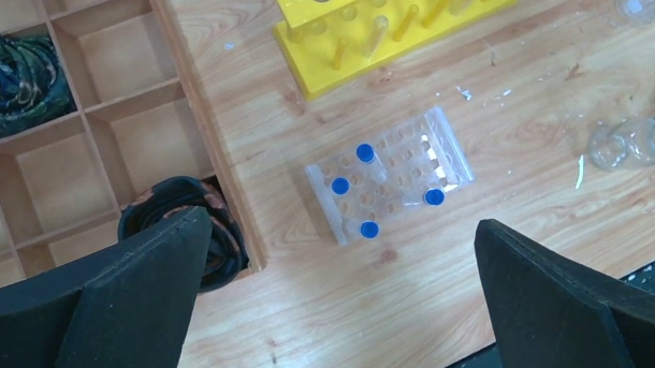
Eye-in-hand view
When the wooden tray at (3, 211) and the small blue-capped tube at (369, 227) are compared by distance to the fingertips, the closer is the small blue-capped tube.
